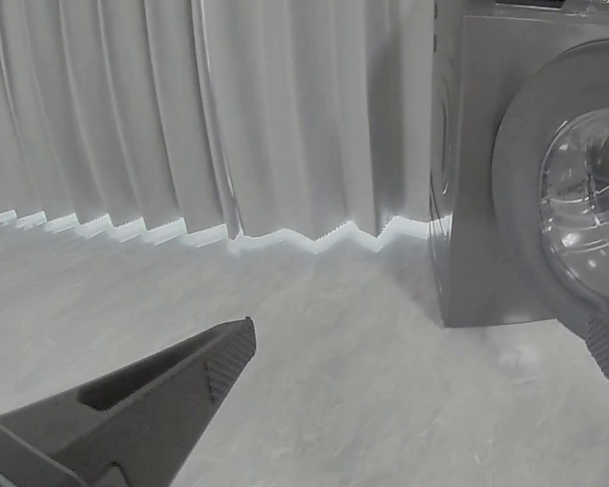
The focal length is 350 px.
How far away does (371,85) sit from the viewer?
0.875 metres

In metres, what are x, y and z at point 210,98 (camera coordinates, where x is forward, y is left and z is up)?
(1.000, 0.293, 0.407)

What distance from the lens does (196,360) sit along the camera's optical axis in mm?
90

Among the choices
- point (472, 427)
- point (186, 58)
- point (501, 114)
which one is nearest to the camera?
point (501, 114)

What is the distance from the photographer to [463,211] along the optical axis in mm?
626

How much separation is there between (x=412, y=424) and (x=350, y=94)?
2.676ft

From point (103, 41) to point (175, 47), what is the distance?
0.873 feet

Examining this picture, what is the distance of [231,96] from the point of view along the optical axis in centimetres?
99.1

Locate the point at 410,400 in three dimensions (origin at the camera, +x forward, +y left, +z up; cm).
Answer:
(72.4, -20.4, -34.2)

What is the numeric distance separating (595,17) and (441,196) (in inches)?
19.73

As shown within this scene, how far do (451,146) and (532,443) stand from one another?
604mm

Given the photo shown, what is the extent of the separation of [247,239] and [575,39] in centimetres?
115.8

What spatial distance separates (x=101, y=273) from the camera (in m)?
1.238

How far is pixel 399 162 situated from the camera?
106.2 cm

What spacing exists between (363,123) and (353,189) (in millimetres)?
238

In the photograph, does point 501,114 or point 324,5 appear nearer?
point 501,114

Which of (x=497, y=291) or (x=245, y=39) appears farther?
(x=245, y=39)

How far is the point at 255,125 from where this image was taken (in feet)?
3.452

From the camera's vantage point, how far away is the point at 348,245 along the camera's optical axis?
3.939 ft

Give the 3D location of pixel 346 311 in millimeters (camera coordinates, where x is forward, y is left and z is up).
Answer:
(965, -107, -184)

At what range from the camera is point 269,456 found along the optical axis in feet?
2.265

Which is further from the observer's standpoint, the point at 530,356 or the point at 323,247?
the point at 323,247

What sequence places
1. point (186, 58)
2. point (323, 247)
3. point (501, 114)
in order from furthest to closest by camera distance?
point (323, 247) > point (186, 58) > point (501, 114)
